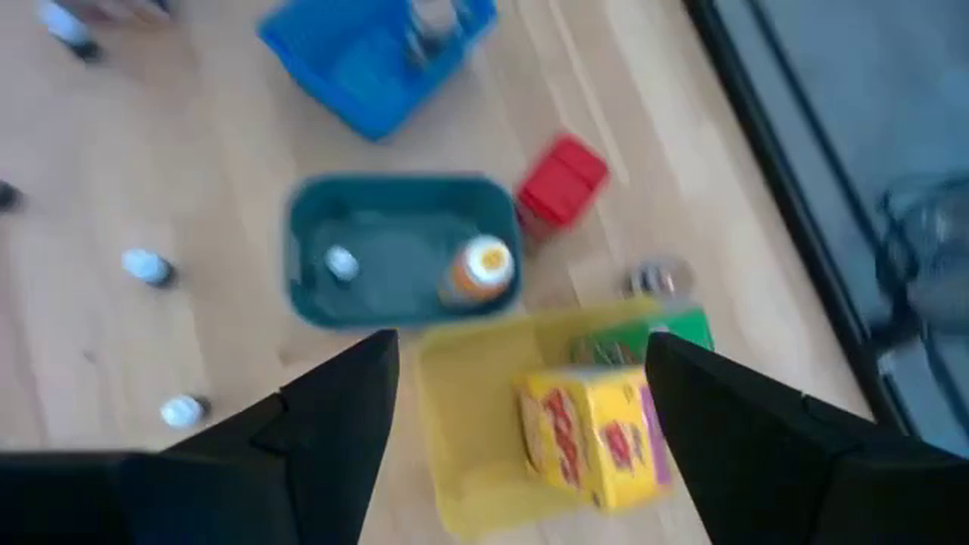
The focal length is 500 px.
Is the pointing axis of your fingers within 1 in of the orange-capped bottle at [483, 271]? No
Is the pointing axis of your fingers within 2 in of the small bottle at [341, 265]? No
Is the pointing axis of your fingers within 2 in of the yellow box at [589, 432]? No
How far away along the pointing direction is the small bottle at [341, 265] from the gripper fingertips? Around 8.4 in forward.
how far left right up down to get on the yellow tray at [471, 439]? 0.8 in to the left and 7.4 in down in the gripper's frame.
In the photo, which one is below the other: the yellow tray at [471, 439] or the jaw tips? The yellow tray at [471, 439] appears below the jaw tips in the photo.
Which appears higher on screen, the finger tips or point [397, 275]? Point [397, 275] is higher in the picture.
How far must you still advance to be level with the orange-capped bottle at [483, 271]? Approximately 7.1 in.
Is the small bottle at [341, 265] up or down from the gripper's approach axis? In the tool frame, pointing straight at the small bottle at [341, 265] requires the gripper to move down.
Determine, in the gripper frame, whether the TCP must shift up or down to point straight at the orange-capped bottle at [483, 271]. In the gripper frame, pointing straight at the orange-capped bottle at [483, 271] requires the gripper to move down.
